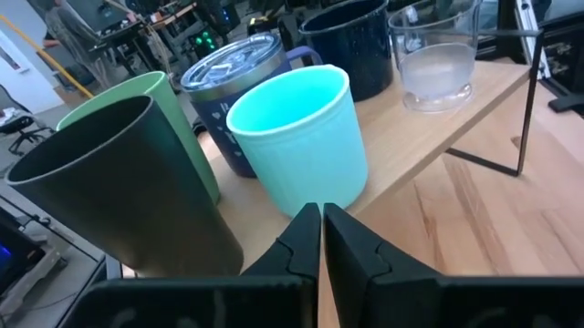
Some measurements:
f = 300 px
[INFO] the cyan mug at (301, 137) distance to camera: 17.2 cm
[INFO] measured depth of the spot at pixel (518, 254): 29.8 cm
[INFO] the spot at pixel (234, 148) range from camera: 27.5 cm
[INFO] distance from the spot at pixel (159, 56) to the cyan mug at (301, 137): 548.4 cm
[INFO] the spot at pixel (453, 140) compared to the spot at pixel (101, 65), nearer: the spot at pixel (453, 140)
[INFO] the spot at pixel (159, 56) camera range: 484.3 cm
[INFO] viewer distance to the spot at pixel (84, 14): 406.7 cm
